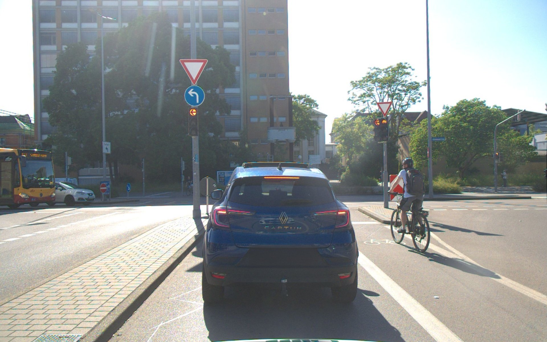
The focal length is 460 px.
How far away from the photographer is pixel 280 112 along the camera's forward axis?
7974 centimetres

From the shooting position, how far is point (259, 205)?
491 centimetres

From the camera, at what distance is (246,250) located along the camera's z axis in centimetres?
481

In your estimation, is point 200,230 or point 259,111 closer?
point 200,230

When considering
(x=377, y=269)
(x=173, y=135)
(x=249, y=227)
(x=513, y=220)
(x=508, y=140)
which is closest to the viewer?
(x=249, y=227)

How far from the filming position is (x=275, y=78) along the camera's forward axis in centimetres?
7984

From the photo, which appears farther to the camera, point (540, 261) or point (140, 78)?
point (140, 78)

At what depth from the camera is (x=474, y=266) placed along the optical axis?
7.48m

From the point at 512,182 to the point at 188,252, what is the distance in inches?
1707

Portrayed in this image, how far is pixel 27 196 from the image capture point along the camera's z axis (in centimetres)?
2348

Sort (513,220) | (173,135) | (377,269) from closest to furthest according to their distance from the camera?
(377,269), (513,220), (173,135)

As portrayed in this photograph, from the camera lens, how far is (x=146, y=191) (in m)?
50.6

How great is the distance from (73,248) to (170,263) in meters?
3.27

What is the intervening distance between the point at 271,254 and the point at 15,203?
22422mm

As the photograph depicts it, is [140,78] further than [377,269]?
Yes

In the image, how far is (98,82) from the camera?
51343 millimetres

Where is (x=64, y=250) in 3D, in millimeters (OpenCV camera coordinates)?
(-4186, 1535, 9027)

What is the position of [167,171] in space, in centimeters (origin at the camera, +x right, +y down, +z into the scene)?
(-1359, 39, 5663)

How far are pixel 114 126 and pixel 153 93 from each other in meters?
5.56

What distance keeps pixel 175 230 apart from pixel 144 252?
279cm

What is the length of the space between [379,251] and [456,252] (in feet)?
4.70

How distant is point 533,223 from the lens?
13.1 metres

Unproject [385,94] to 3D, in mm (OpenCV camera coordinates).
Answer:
(16872, -11003, 71907)
